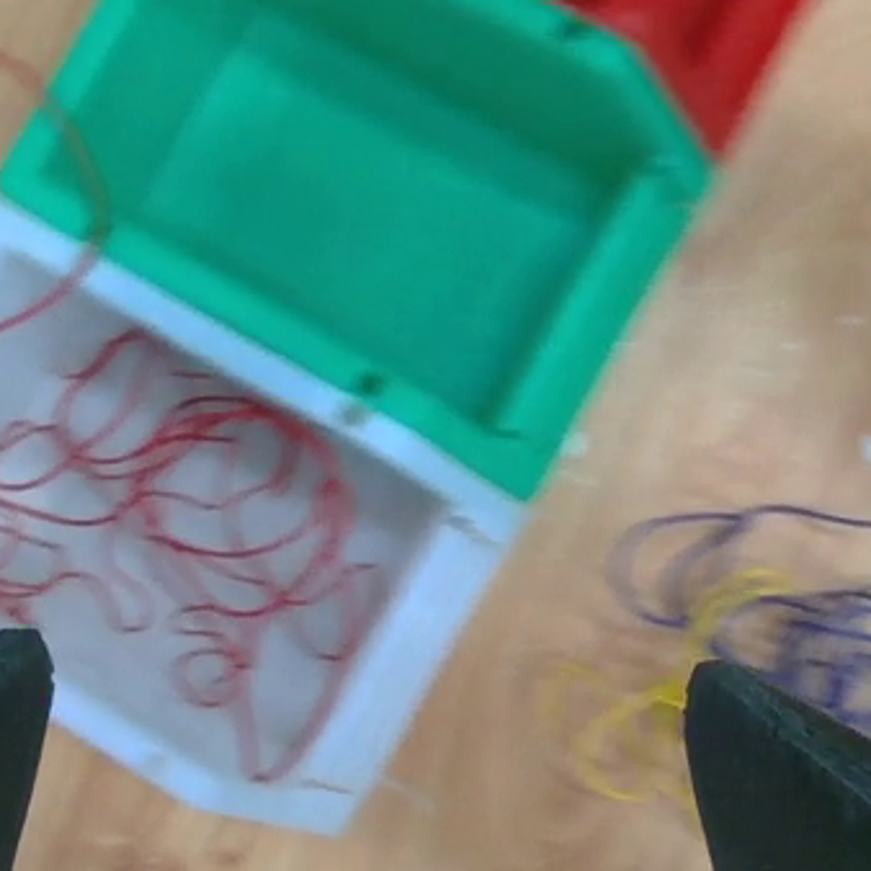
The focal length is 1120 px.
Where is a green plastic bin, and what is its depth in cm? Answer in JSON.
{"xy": [405, 161], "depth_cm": 37.9}
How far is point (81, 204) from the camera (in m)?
0.311
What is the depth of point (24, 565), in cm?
37.9
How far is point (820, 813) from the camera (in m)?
0.103
